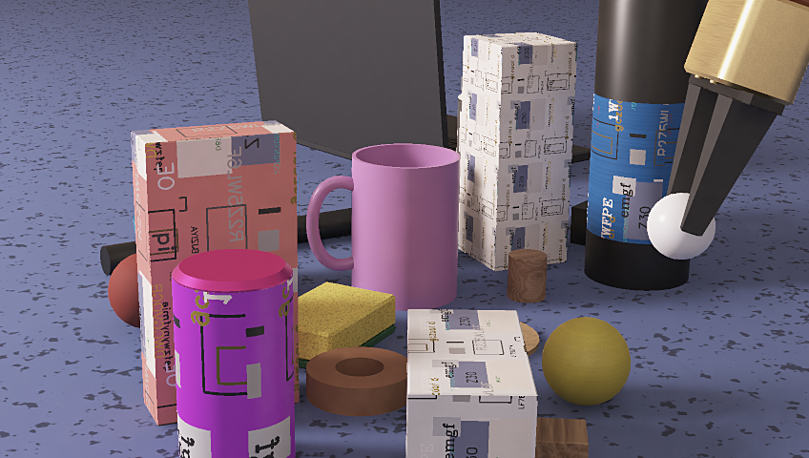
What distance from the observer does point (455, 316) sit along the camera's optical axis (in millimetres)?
742

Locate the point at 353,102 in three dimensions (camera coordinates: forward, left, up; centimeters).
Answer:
(142.0, 5.8, 14.3)

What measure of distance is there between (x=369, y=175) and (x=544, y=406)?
0.244m

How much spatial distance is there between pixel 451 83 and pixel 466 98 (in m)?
0.888

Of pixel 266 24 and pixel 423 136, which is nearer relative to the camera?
pixel 423 136

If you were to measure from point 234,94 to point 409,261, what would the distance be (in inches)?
37.22

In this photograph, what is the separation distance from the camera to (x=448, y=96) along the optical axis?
185.5 centimetres

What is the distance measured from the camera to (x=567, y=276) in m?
1.062

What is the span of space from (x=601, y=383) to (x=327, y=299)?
8.87 inches

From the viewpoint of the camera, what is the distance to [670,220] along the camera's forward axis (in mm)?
733

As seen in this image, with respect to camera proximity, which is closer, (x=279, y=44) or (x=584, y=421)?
(x=584, y=421)

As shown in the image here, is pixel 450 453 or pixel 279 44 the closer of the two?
pixel 450 453

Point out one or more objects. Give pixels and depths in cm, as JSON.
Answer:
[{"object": "can", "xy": [234, 355], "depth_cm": 67.0}, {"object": "ball", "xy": [672, 232], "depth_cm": 73.2}]

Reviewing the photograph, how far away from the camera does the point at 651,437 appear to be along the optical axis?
0.767 metres

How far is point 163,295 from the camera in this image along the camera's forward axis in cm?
75.1

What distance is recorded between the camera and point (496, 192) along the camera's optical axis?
1.052 meters

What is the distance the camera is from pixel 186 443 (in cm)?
69.7

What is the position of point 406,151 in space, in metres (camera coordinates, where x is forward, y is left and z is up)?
(1.024, -0.002, 0.063)
